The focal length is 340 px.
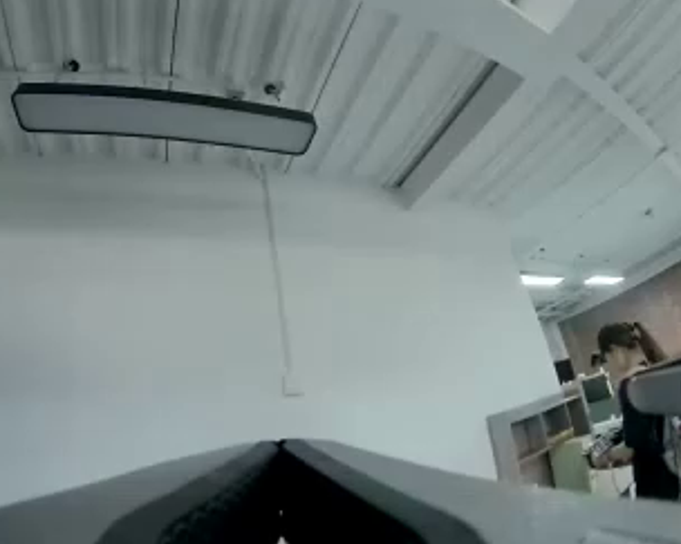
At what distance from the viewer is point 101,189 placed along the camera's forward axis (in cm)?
141.4

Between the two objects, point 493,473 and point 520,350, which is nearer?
point 493,473

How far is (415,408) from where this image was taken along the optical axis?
64.24 inches

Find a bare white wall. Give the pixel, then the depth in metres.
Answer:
(104, 357), 1.103 metres

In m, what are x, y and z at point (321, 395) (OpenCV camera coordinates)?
(-0.073, 0.545, 1.453)

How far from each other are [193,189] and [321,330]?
100.4 cm

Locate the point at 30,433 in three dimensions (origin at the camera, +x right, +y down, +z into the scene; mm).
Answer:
(-1100, 621, 845)

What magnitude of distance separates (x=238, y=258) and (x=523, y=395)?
1891mm

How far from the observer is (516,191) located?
2.702 metres

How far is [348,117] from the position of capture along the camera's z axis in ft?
5.666

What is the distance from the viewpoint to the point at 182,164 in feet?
5.594

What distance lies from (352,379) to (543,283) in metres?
3.221

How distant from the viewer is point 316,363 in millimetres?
1515

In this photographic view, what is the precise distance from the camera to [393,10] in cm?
105.7

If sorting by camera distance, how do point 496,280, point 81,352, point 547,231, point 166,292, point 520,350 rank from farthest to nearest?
point 547,231, point 496,280, point 520,350, point 166,292, point 81,352

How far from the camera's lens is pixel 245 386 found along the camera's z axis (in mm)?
1321

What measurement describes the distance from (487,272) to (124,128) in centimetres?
235.1

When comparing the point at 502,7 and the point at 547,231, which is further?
the point at 547,231
